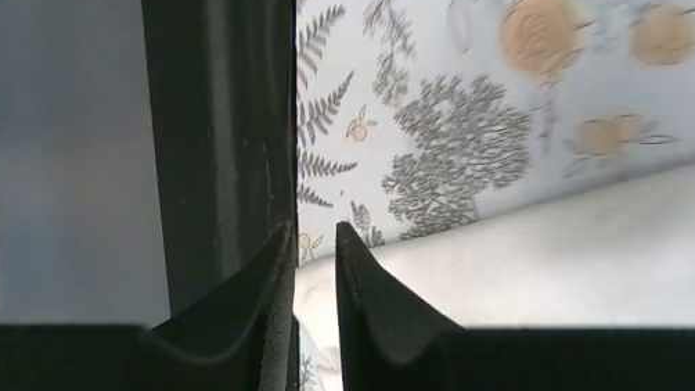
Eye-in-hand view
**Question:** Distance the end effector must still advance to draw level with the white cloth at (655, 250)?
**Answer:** That'd be 18 millimeters.

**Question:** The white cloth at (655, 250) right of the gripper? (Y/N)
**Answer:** Y

